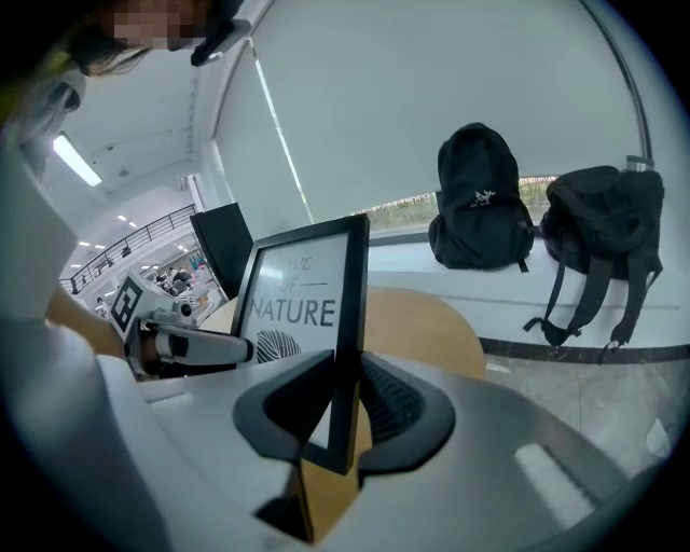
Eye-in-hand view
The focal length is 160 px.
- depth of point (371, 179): 708 mm
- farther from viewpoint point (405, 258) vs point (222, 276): Point (222, 276)
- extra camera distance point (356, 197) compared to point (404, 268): 206 mm
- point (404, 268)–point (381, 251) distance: 280 mm
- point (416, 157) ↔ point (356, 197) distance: 361 mm
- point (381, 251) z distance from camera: 867 mm
